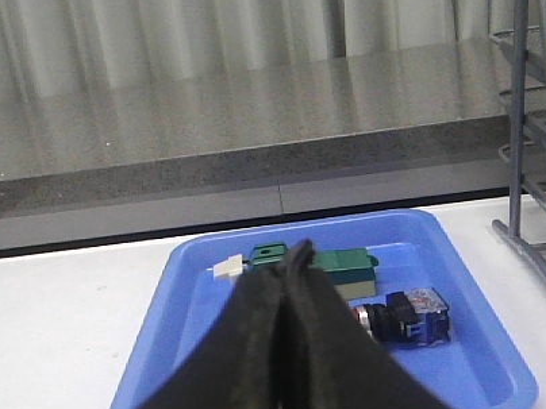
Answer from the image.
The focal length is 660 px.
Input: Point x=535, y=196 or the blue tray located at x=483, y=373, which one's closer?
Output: the blue tray located at x=483, y=373
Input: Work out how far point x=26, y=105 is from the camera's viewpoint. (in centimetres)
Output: 129 centimetres
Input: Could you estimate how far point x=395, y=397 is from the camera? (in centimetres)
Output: 8 centimetres
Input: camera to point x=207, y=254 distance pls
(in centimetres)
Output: 67 centimetres
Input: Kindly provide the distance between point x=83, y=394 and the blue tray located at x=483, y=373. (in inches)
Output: 11 inches
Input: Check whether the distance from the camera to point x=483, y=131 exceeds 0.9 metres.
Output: no
